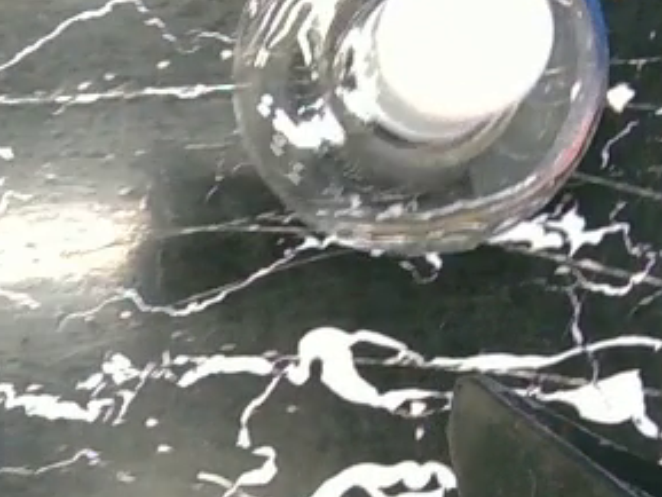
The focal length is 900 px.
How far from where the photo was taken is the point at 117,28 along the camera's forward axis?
23.8cm

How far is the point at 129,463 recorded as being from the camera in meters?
0.250

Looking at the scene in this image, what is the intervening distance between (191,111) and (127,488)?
10.9 centimetres

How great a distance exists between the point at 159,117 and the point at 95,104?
1.8 cm

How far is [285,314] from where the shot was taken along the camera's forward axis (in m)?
0.248

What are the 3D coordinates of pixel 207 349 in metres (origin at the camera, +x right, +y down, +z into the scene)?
(-0.035, 0.028, 0.248)

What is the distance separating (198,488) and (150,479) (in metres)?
0.014

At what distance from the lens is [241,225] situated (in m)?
0.245

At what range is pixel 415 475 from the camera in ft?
0.834

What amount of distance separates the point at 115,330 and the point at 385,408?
0.078 m

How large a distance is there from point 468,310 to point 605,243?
40 mm

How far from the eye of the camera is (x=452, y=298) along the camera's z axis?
0.249 meters

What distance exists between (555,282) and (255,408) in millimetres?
88

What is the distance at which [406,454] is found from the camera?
0.832ft

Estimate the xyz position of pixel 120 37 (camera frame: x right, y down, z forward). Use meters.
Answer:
(-0.057, -0.057, 0.238)

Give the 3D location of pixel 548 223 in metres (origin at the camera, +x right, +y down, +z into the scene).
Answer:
(0.057, -0.006, 0.249)

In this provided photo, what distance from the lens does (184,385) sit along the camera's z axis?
0.816ft

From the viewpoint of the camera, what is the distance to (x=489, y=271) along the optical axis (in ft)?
0.818
